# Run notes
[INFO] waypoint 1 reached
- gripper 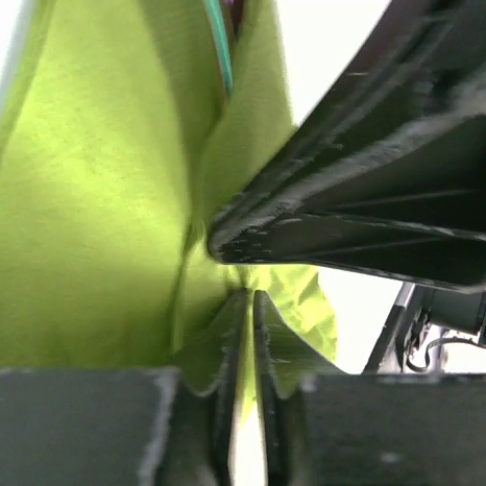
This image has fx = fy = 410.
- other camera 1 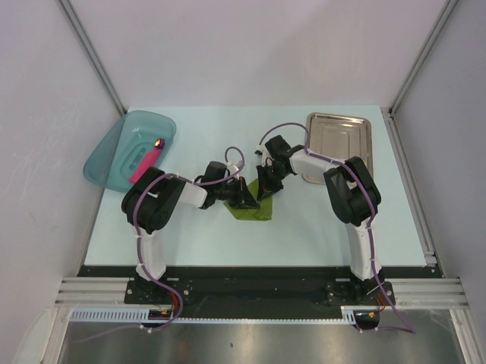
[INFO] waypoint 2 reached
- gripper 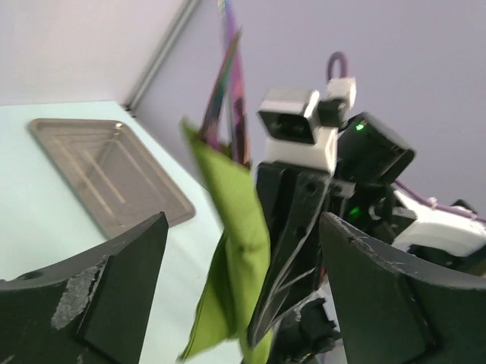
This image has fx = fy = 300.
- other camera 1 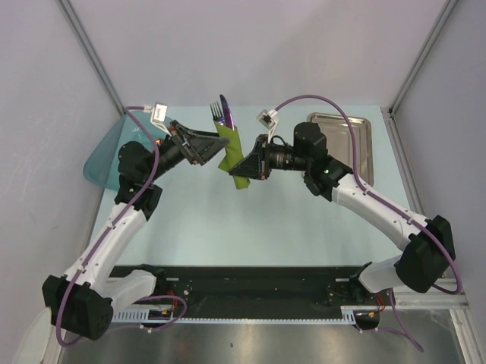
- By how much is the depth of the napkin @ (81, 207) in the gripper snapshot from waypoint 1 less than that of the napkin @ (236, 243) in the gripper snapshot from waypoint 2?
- 66 mm
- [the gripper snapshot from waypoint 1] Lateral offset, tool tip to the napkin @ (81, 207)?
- left 36 mm
